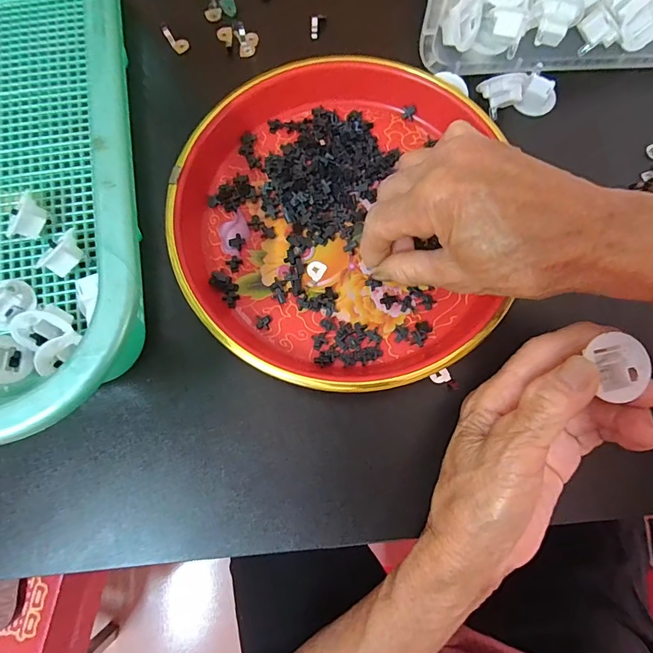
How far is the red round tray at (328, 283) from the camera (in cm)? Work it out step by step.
Edges: (185, 299), (511, 301)
Real size ≈ 21.0 cm
Apparent size = √((511 - 185)² + (301 - 299)²) = 326 px
Focal length ≈ 420 px
Distance from the camera = focal length × real size / apparent size = 420 × 21.0 / 326 = 27.1 cm
